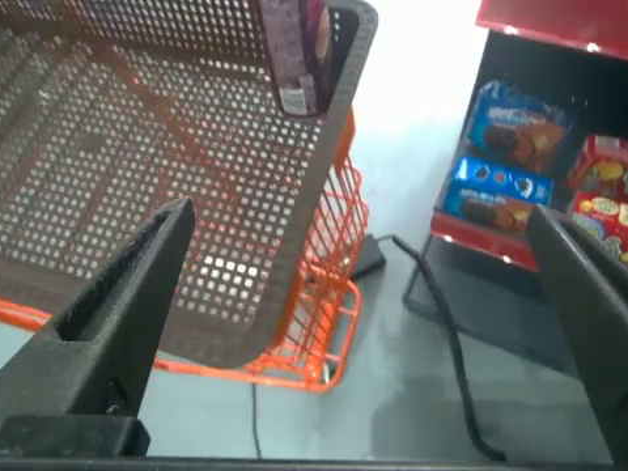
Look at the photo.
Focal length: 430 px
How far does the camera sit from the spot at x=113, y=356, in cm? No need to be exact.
8 centimetres
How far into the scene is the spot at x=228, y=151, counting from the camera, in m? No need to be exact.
0.43 metres
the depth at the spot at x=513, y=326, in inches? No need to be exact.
39 inches
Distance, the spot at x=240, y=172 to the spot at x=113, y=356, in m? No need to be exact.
0.35 metres
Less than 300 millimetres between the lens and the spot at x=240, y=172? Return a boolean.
False
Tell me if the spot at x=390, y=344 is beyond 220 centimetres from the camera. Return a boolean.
False
